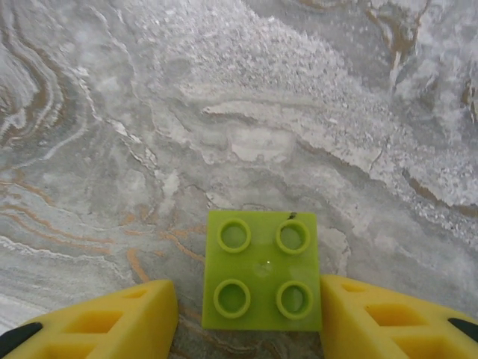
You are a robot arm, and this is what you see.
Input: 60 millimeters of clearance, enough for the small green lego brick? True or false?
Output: true
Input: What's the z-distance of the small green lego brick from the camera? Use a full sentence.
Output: The camera depth at the small green lego brick is 79 millimeters.
